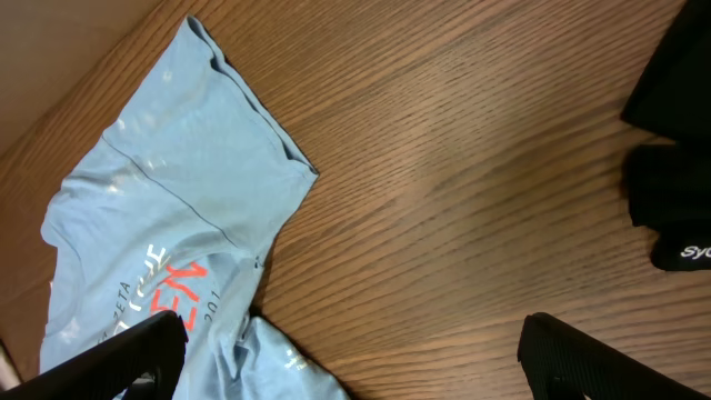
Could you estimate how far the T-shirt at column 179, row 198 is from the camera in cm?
36.8 centimetres
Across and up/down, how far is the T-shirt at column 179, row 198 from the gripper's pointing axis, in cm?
17.9 centimetres left / 8.1 centimetres down
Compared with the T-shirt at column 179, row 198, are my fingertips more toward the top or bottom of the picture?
bottom
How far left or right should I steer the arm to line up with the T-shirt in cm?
17.9 centimetres left
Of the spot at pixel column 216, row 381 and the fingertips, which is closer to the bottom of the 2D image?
the spot at pixel column 216, row 381
